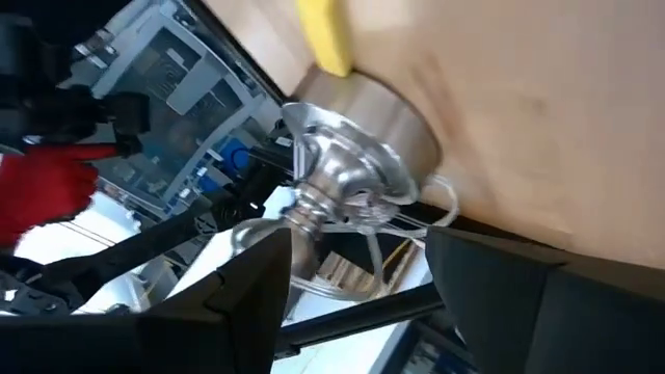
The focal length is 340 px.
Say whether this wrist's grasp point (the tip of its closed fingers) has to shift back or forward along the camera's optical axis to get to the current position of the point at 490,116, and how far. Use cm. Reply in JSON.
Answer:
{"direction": "forward", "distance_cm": 7.1}

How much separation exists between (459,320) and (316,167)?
0.180m

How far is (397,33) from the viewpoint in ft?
0.560

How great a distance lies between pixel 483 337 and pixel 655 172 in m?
0.134

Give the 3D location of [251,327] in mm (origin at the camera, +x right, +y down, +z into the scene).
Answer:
(-16, 30, 70)

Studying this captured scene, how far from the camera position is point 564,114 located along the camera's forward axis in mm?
150

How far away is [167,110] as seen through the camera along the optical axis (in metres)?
1.510

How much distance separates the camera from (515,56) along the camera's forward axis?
0.140m

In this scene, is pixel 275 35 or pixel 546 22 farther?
pixel 275 35

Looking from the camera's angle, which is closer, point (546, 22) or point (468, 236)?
point (468, 236)

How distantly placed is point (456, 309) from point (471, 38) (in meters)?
0.116

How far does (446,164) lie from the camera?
25.5 centimetres

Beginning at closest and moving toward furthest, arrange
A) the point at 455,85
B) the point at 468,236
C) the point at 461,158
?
the point at 468,236 < the point at 455,85 < the point at 461,158

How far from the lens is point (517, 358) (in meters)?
0.064

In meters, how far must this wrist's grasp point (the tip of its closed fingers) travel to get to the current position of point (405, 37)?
0.114

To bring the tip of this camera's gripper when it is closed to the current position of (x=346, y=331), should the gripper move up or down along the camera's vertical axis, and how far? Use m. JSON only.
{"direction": "down", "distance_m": 0.121}

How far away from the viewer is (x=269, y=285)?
81 mm

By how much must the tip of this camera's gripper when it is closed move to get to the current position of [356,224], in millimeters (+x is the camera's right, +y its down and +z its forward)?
(10, 13, 161)

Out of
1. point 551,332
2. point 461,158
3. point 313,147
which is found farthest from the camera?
point 313,147

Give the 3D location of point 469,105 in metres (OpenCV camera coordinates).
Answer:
(0.075, -0.043, 0.183)

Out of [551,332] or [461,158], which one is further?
[461,158]

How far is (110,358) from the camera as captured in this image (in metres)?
0.035

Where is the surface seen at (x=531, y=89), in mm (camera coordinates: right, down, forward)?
(89, -42, 149)

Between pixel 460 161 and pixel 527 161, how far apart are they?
5.0 cm

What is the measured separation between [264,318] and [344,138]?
0.168m

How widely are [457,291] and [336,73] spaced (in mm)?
166

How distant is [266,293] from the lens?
3.13 inches
